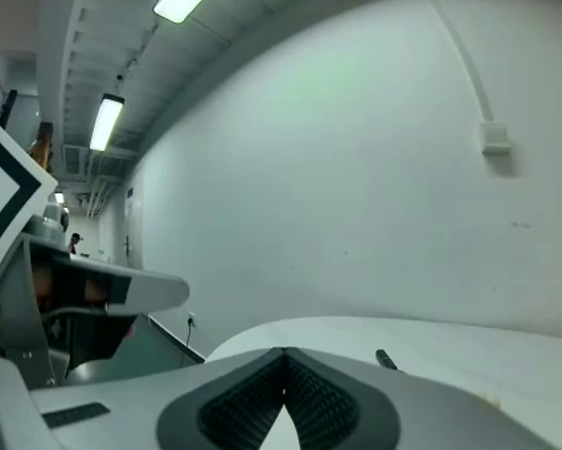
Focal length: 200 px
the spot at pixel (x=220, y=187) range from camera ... 1.21m
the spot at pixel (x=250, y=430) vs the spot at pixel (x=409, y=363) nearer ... The spot at pixel (x=250, y=430)
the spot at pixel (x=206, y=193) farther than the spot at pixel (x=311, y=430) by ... 1.23m
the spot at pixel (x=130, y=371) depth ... 1.22m
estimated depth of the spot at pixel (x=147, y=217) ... 2.03m
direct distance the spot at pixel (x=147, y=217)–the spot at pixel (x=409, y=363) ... 2.50m
